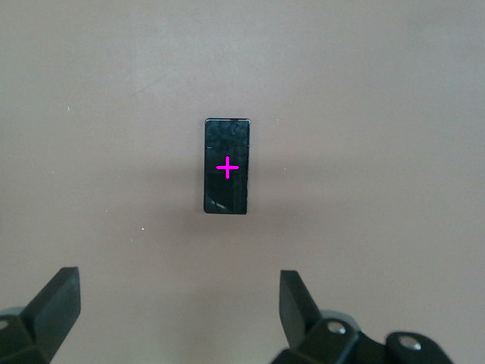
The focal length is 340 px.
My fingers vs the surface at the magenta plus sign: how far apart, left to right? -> 5.0 centimetres to the right.
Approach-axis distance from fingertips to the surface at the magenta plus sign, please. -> Approx. 39.4 centimetres.
